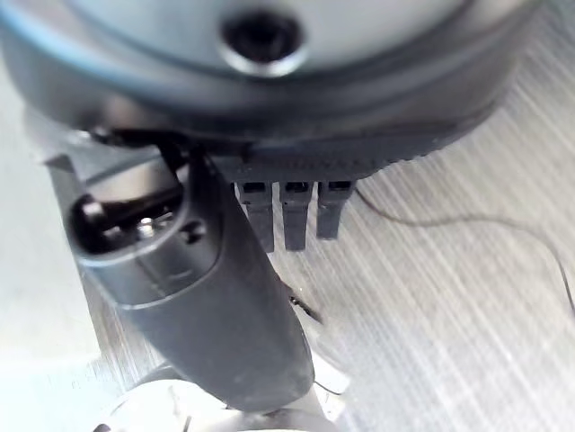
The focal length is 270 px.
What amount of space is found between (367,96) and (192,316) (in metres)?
0.06

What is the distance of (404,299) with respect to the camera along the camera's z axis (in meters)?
0.65

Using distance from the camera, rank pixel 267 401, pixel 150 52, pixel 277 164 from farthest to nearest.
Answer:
pixel 267 401, pixel 277 164, pixel 150 52

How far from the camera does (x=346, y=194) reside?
0.12 m

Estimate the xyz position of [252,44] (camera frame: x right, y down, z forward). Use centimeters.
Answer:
(-0.5, -3.0, 4.4)

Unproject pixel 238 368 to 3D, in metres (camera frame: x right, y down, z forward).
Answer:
(-0.015, 0.046, 0.088)

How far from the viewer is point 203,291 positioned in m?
0.06

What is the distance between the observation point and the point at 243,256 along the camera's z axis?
69mm

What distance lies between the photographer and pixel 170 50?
0.04m

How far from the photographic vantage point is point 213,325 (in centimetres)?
7.0

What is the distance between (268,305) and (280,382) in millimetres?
45

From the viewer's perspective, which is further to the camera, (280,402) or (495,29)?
(280,402)

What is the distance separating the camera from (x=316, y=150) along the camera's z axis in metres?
0.06

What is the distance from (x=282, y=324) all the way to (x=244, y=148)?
0.07m

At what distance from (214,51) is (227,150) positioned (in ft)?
0.08

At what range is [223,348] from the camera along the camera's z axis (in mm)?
77

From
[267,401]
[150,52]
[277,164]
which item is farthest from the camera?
[267,401]

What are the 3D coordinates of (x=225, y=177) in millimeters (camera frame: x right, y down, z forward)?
(-17, -13, 74)

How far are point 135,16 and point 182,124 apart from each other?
1.9 centimetres

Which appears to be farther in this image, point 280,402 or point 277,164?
point 280,402

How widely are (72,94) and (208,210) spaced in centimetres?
2.8

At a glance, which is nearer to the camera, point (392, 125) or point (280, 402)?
point (392, 125)

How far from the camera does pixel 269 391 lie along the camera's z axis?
0.11 m
